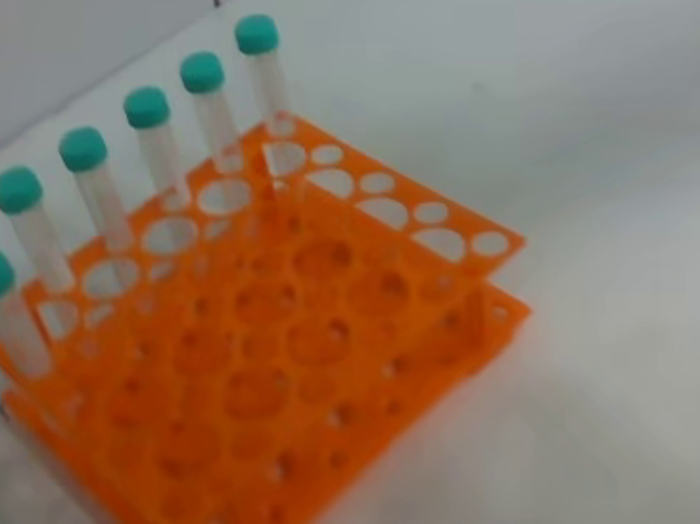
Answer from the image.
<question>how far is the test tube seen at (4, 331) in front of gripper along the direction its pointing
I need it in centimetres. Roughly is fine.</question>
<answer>25 cm</answer>
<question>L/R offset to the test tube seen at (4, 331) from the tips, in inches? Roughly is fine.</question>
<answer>4 in to the left</answer>
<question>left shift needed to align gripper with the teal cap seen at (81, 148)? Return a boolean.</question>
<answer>True</answer>
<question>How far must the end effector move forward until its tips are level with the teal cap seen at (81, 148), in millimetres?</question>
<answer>343 mm</answer>
